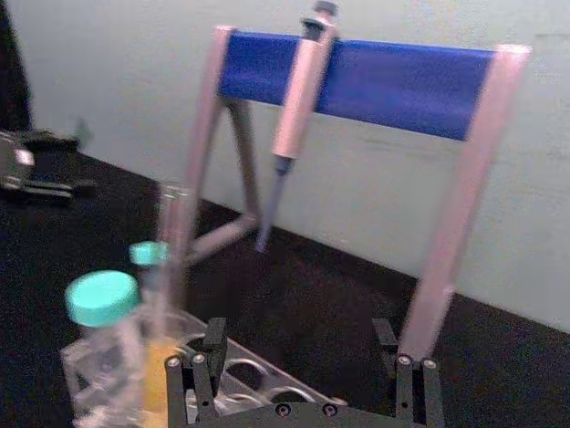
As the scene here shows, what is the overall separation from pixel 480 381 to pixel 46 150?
0.495 metres

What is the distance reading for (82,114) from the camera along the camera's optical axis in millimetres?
762

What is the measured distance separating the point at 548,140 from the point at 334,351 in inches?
11.59

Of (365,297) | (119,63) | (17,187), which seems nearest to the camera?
(17,187)

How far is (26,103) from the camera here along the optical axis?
0.848 metres

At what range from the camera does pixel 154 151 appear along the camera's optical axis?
68.1cm

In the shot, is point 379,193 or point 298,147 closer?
point 298,147

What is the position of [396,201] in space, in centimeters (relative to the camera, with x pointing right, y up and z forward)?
(14.2, 1.6, 46.0)

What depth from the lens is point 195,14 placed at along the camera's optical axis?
0.529 m

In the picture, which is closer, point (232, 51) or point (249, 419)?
point (249, 419)

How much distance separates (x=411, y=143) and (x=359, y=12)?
16.2 centimetres

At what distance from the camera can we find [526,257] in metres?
0.393

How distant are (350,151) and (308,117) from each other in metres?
0.157

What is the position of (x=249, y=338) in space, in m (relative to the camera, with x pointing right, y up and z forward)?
(-0.035, -0.121, 0.349)

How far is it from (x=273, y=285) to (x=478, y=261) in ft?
0.798

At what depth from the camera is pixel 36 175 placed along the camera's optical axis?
664mm

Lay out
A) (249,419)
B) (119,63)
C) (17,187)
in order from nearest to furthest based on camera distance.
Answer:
(249,419) → (17,187) → (119,63)

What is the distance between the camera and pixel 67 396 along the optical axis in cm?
26.8

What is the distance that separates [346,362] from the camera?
33.0 cm

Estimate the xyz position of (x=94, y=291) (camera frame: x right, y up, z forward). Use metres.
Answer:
(-0.108, -0.044, 0.202)

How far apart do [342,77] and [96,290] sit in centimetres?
26.2

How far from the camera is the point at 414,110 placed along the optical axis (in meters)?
0.295

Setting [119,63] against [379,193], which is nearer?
[379,193]
